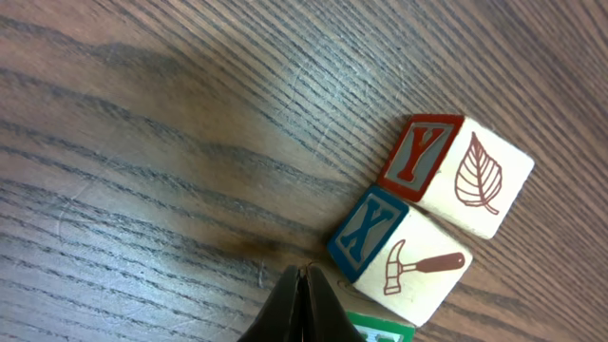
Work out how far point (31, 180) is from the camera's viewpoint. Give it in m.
About 0.095 metres.
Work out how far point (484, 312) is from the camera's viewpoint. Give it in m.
About 0.143 metres.
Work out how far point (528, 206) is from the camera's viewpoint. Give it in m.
About 0.136 metres.
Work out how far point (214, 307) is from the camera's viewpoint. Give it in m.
About 0.115 metres.
